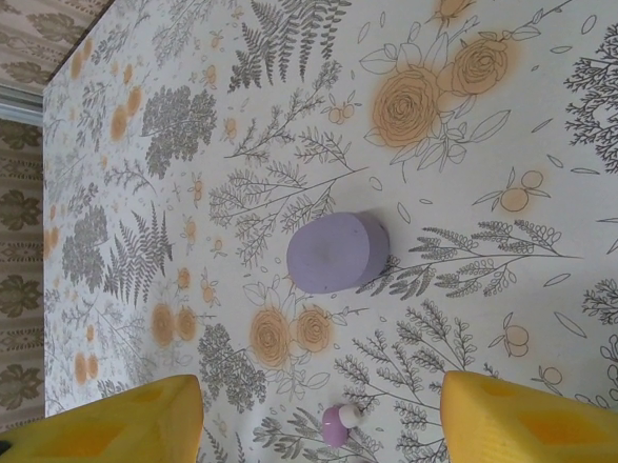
Question: Of pixel (268, 2) and pixel (402, 454), which lies nearer to the camera? Use a full sentence.
Answer: Depth-wise, of pixel (268, 2) and pixel (402, 454), the nearer is pixel (402, 454).

Question: Looking at this photo, is pixel (144, 18) or the lilac case at pixel (335, 253) farther from where the picture was taken? Use a full sentence.
Answer: Of pixel (144, 18) and the lilac case at pixel (335, 253), the one sitting further away is pixel (144, 18).

Question: How far back from the lens is pixel (545, 20)? Give it in centimetres. Use a full sentence.
Answer: Pixel (545, 20) is at a depth of 17.7 cm.

Question: Could you check which is nearer to the camera, pixel (102, 411) or pixel (123, 37)? Use a full sentence.
Answer: Looking at pixel (102, 411) and pixel (123, 37), the camera sits closer to pixel (102, 411).

Question: Checking: how far is pixel (271, 98) from my camera right now? Give it in centimetres. Use a full sentence.
Answer: The depth at pixel (271, 98) is 29.5 cm.

